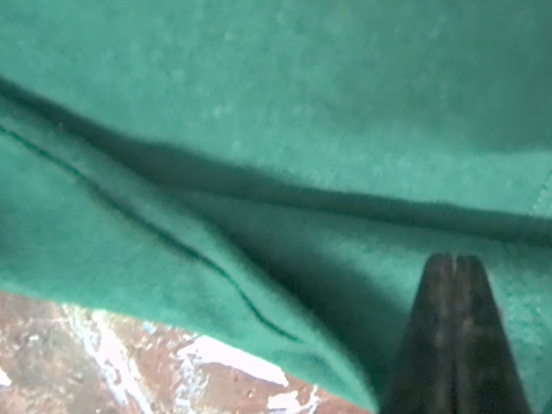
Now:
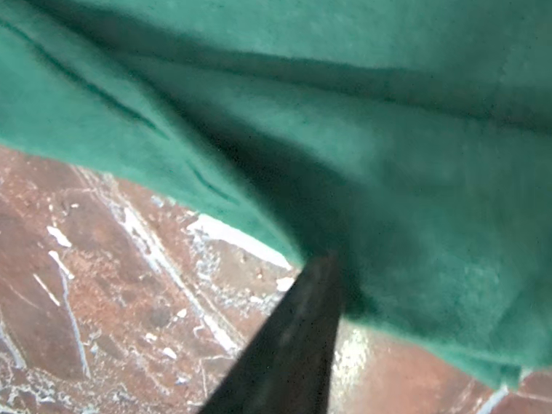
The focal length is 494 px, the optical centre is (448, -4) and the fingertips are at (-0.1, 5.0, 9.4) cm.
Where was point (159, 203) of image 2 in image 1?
[151, 329]
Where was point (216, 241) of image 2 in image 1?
[208, 363]
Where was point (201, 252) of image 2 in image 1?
[187, 376]
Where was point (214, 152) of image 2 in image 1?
[276, 287]
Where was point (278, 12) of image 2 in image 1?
[344, 156]
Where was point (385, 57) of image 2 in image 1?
[434, 194]
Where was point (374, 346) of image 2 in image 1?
out of view
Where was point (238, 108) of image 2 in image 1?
[301, 240]
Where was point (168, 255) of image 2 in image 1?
[143, 383]
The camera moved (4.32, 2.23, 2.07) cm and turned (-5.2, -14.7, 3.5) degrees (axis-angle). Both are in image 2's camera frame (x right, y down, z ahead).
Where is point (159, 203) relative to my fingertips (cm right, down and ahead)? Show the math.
Same point in image 1: (151, 329)
Lens distortion: small
Corrected for the turn = (151, 329) rotated by (5.2, 14.7, -3.5) degrees = (329, 250)
Shift in x = 329 − 159 = 170 px
Pixels from centre = 329 − 448 = -119 px
Depth = (focal length × move right − pixels from centre × move ahead) / shift = (494 × 4.32 − (-119) × 2.07) / 170 = (2134.08 − (-246.33)) / 170 = 2380.41 / 170 = 14.0 cm
Right of the camera ≈ -8.2 cm
Down from the camera ≈ 5.5 cm
From the fingertips = (right, down, depth) − fingertips = (-8.2, 5.5, 14.0) − (-0.1, 5.0, 9.4) = (-8.1, 0.5, 4.6) cm
Between the fingers? no
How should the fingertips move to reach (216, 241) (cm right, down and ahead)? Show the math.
Same point in image 1: (208, 363)
Lens distortion: small
Corrected for the turn = (208, 363) rotated by (5.2, 14.7, -3.5) degrees = (377, 282)
Shift in x = 377 − 216 = 161 px
Pixels from centre = 377 − 448 = -71 px
Depth = (focal length × move right − pixels from centre × move ahead) / shift = (494 × 4.32 − (-71) × 2.07) / 161 = (2134.08 − (-146.97)) / 161 = 2281.05 / 161 = 14.2 cm
Right of the camera ≈ -6.7 cm
Down from the camera ≈ 6.6 cm
From the fingertips = (right, down, depth) − fingertips = (-6.7, 6.6, 14.2) − (-0.1, 5.0, 9.4) = (-6.6, 1.6, 4.8) cm
Between the fingers? no
